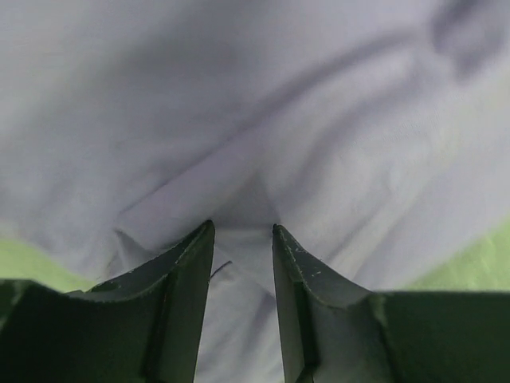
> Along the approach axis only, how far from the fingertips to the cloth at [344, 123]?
roughly 1.8 inches
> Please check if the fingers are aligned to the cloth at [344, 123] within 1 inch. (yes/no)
no
